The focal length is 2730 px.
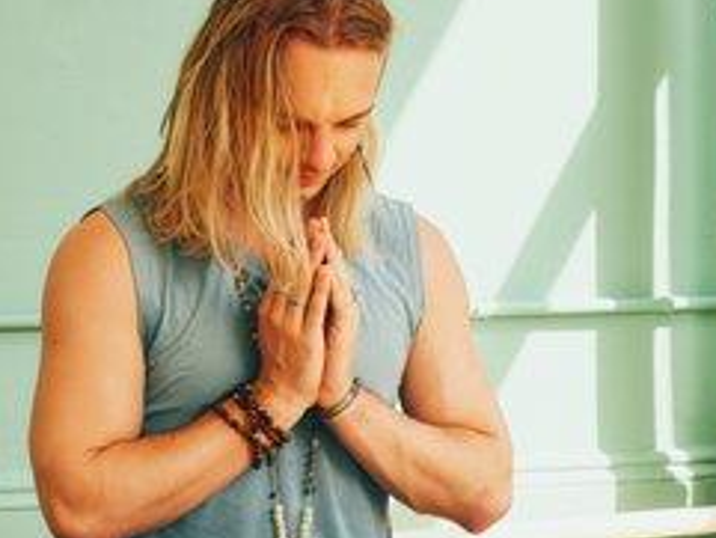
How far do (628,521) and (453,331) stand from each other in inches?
78.9

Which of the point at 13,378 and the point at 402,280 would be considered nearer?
the point at 402,280

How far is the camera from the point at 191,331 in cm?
287

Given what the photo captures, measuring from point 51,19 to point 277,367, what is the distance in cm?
211

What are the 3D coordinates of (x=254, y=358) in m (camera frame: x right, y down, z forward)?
(-0.11, 0.09, 2.89)

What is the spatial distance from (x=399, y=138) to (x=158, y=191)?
218 centimetres

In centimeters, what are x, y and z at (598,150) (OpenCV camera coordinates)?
(46, -23, 525)

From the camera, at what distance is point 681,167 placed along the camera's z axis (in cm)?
532

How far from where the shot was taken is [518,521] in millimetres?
5070

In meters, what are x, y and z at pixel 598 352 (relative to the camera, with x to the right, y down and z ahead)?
(0.46, 0.16, 5.24)

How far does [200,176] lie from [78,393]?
259 mm

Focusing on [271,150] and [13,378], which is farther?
[13,378]

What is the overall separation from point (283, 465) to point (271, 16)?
0.48m

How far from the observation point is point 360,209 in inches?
116

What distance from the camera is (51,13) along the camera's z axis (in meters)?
4.80

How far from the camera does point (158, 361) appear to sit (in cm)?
288

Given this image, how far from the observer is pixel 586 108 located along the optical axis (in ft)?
17.2

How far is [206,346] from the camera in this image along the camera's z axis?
9.43 ft

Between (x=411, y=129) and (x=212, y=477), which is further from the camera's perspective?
(x=411, y=129)

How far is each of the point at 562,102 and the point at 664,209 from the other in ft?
0.99

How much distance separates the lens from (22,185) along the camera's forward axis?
4.78 meters
